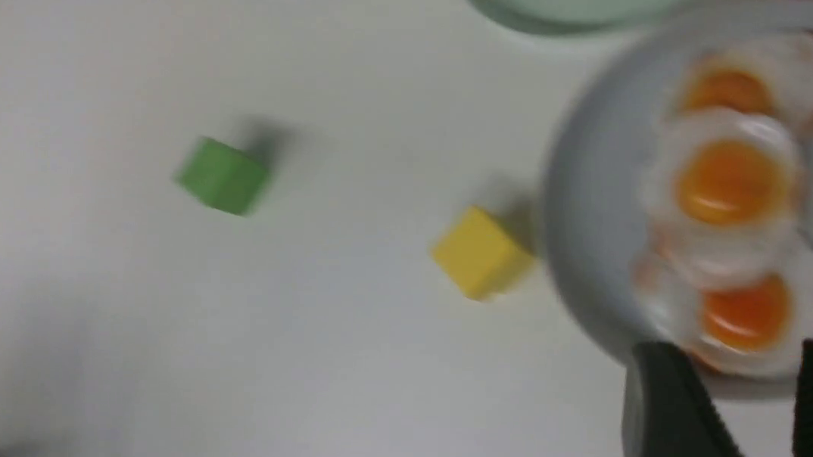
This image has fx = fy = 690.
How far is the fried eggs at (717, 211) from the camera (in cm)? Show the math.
True span ≈ 8.3 cm
Edges: (705, 288), (734, 110)
Apparent span = sqrt((734 - 705)^2 + (288 - 110)^2) = 180 px
Distance = focal length * true span / apparent span = 690 * 8.3 / 180 = 31.8 cm
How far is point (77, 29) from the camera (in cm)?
56.2
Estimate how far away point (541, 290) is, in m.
0.356
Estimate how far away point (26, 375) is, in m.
0.495
